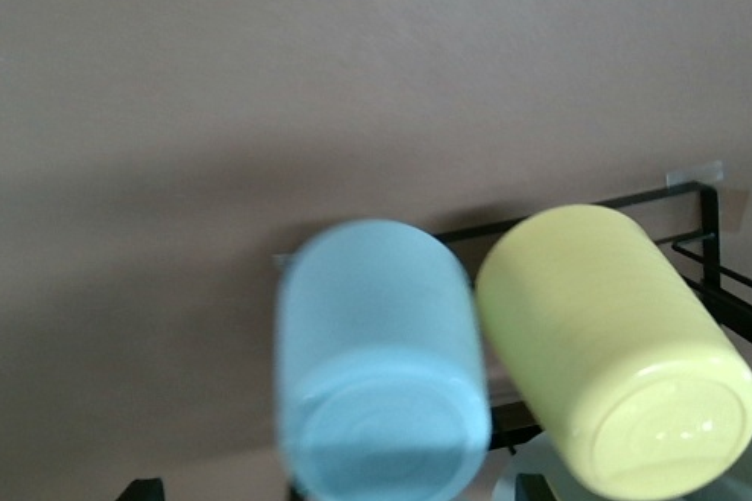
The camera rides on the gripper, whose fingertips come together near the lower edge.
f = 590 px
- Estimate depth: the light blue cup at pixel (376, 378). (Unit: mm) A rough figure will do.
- About 171mm.
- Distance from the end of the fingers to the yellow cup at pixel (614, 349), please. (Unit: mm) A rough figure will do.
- Approximately 84mm.
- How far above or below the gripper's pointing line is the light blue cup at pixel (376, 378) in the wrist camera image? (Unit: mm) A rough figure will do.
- That's 28mm up, gripper frame.
